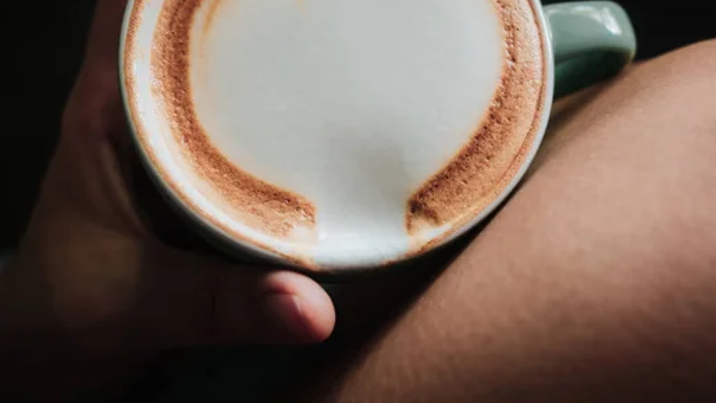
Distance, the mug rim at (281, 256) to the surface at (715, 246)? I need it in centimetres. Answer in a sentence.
The real-world distance between the mug rim at (281, 256) and the surface at (715, 246) is approximately 9.1 centimeters.

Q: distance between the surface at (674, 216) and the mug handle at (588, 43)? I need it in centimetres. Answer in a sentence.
The surface at (674, 216) and the mug handle at (588, 43) sit about 5.2 centimeters from each other.

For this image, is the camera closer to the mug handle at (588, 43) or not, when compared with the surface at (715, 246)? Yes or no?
No.

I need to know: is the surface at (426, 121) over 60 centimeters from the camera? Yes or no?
No.

